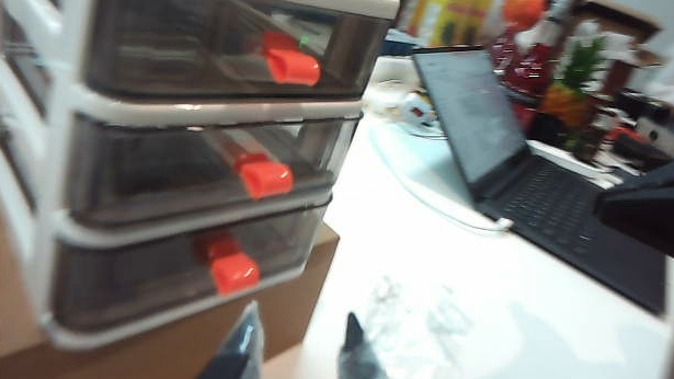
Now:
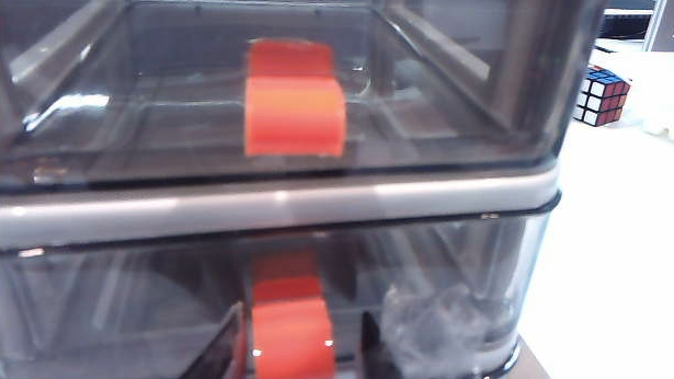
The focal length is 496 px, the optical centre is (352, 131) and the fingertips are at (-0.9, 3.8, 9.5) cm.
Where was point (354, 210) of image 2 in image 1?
[292, 114]
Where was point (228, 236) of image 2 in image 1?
[227, 126]
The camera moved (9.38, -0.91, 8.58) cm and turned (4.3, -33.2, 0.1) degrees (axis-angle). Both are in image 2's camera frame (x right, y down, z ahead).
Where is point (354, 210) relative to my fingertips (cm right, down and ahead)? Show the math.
In image 1: (292, 114)
Lens distortion: small
Corrected for the turn = (292, 114) rotated by (-4.3, 33.2, -0.1) degrees = (597, 152)
Parallax in x = 597 - 354 = 243 px
Pixels from centre = 597 - 352 = 245 px
Depth = (focal length * move right - pixels from centre * move ahead) / parallax = (496 * 9.38 - 245 * 8.58) / 243 = (4652.48 - 2102.1) / 243 = 2550.38 / 243 = 10.5 cm
Right of the camera = (x - centre x) * depth / focal length = (354 - 352) * 10.5 / 496 = 0.0 cm
Down from the camera = (y - centre y) * depth / focal length = (210 - 131) * 10.5 / 496 = 1.7 cm
From the fingertips = (right, down, depth) - fingertips = (0.0, 1.7, 10.5) - (-0.9, 3.8, 9.5) = (0.9, -2.1, 1.0) cm
Between the fingers? no
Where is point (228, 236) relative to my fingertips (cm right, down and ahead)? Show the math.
In image 1: (227, 126)
Lens distortion: small
Corrected for the turn = (227, 126) rotated by (-4.3, 33.2, -0.1) degrees = (524, 165)
Parallax in x = 524 - 228 = 296 px
Pixels from centre = 524 - 352 = 172 px
Depth = (focal length * move right - pixels from centre * move ahead) / parallax = (496 * 9.38 - 172 * 8.58) / 296 = (4652.48 - 1475.76) / 296 = 3176.72 / 296 = 10.7 cm
Right of the camera = (x - centre x) * depth / focal length = (228 - 352) * 10.7 / 496 = -2.7 cm
Down from the camera = (y - centre y) * depth / focal length = (236 - 131) * 10.7 / 496 = 2.3 cm
From the fingertips = (right, down, depth) - fingertips = (-2.7, 2.3, 10.7) - (-0.9, 3.8, 9.5) = (-1.8, -1.5, 1.2) cm
Between the fingers? no
